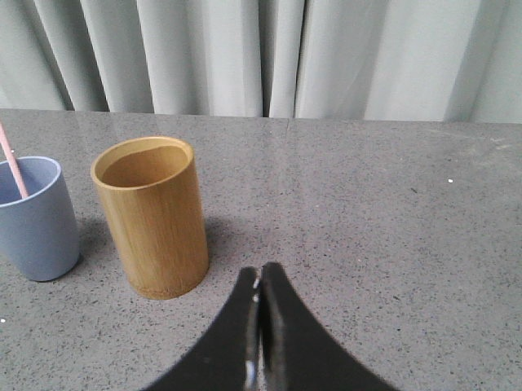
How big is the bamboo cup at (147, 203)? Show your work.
Physical size ≈ 14.6 cm
Edges: (138, 139), (162, 299)
Size in pixels = sqrt((162 - 138)^2 + (299 - 139)^2) = 162 px
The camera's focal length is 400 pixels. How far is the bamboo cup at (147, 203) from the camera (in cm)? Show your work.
Depth = focal length * physical size / size in pixels = 400 * 14.6 / 162 = 36.0 cm
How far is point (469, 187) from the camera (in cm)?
49.8
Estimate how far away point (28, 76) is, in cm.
67.8
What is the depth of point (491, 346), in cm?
32.5
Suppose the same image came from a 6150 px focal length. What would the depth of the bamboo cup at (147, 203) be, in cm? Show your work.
Depth = focal length * physical size / size in pixels = 6150 * 14.6 / 162 = 554.3 cm
